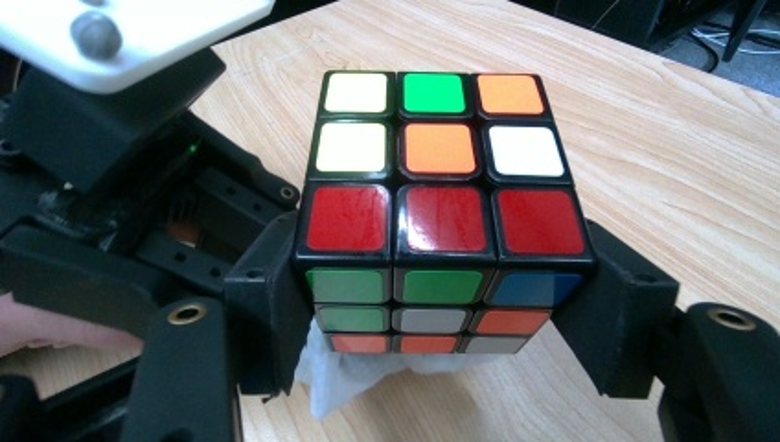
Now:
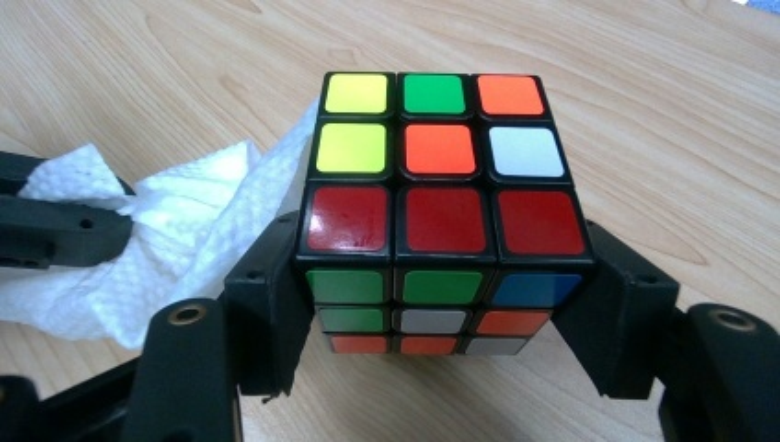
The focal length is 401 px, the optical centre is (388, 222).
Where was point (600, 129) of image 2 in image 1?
[741, 257]
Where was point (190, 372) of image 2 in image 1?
on the gripper
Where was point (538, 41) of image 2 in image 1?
[671, 161]
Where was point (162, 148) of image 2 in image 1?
hidden
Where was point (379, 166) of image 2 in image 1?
moved
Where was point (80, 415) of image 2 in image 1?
on the gripper
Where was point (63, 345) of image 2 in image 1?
hidden
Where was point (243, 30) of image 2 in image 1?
hidden
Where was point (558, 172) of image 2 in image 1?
on the gripper
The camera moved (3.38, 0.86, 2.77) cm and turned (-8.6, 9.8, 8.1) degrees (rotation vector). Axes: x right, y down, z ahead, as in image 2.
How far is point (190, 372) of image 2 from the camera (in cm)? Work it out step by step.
In image 1: it moves with the camera, so can't triangulate
Estimated depth ≈ 5.3 cm
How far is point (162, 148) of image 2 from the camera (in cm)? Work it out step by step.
In image 1: hidden, so can't triangulate
Estimated depth ≈ 19.7 cm
